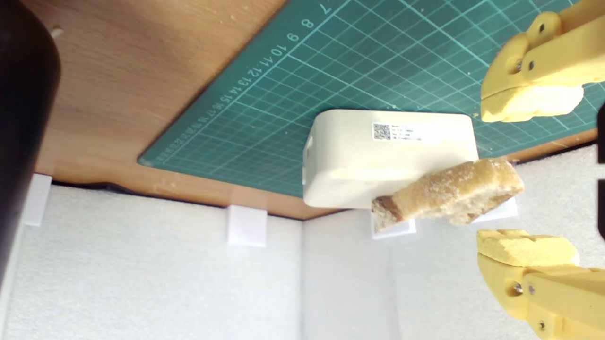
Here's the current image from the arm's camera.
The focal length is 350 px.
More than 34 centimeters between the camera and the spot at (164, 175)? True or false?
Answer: True
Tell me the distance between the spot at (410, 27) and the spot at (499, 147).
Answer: About 23.6 centimeters
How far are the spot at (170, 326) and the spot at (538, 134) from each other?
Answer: About 53.7 centimeters
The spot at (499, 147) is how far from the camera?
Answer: About 38.9 centimeters
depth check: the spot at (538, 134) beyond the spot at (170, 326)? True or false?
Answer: False
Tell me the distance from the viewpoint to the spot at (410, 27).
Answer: About 22.0 centimeters
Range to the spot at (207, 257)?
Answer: About 59.7 centimeters
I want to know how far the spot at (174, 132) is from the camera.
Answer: About 35.9 centimeters
